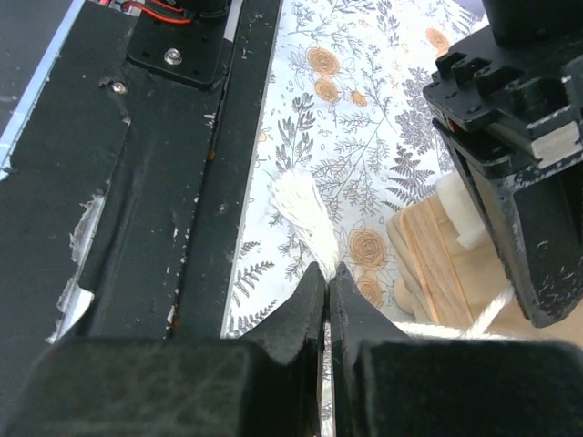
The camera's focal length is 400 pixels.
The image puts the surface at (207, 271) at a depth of 298 mm.
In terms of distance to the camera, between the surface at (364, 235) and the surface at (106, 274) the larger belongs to the surface at (364, 235).
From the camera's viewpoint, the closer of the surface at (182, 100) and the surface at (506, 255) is the surface at (506, 255).
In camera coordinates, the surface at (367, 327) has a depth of 83 mm.
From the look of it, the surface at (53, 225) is 263 mm from the camera.
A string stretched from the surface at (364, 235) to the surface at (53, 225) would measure 236 mm.
